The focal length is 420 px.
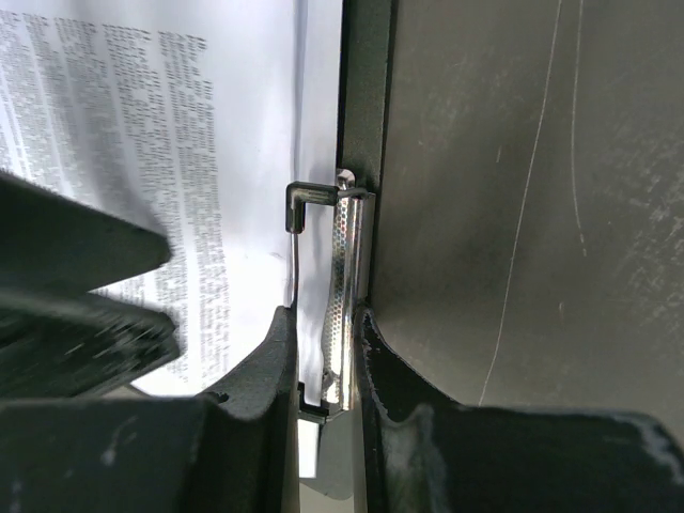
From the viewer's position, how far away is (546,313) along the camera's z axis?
0.123 metres

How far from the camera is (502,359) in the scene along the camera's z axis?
13.5 centimetres

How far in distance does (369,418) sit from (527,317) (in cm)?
8.0

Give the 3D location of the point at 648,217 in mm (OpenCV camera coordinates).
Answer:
(73, -9, 102)

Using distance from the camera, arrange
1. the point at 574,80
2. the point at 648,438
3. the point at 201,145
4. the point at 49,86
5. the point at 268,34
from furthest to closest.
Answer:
the point at 49,86, the point at 201,145, the point at 268,34, the point at 574,80, the point at 648,438

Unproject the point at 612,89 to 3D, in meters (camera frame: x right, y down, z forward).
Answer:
(0.060, -0.038, 0.096)

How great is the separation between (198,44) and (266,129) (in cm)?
3.7

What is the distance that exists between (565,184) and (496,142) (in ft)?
0.068

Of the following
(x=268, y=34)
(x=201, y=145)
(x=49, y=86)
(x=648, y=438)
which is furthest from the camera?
(x=49, y=86)

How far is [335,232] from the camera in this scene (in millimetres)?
138

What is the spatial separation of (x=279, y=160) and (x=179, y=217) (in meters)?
0.061

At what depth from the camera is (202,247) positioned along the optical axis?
0.571 feet

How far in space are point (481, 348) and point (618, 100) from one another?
0.080 m

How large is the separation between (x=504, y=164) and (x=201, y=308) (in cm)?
14.0

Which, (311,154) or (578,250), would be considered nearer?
(578,250)

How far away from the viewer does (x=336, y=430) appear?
18.0 centimetres

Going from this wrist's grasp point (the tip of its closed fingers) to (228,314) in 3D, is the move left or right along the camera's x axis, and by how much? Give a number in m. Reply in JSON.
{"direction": "left", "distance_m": 0.051}

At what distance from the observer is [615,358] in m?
0.118

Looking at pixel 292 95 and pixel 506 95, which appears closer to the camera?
pixel 506 95

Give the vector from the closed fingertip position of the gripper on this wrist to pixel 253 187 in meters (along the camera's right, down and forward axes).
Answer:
(-0.032, -0.045, 0.001)

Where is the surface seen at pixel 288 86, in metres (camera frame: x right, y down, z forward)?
(-0.020, -0.052, 0.128)

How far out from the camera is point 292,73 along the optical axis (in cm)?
12.6

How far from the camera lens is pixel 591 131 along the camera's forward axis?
10.1cm

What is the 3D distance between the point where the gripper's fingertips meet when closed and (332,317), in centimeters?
0.5

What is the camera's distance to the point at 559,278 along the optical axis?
0.384 feet

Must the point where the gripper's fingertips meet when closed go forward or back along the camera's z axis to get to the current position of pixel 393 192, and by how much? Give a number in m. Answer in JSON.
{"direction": "back", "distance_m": 0.018}

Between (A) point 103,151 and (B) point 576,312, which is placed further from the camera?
(A) point 103,151
